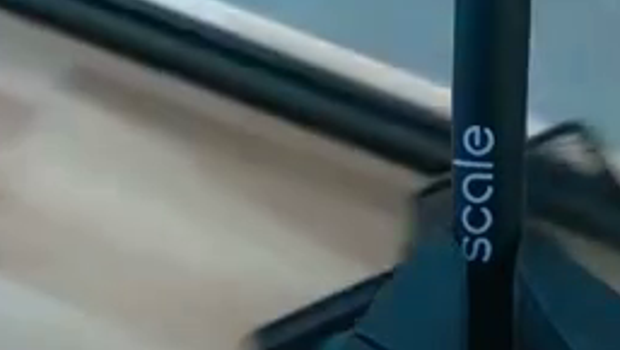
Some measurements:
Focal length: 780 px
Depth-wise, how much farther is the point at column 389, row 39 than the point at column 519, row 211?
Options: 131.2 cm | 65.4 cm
131.2 cm
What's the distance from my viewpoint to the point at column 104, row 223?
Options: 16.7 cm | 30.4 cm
30.4 cm
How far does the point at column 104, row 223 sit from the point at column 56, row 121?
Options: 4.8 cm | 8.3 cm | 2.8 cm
4.8 cm
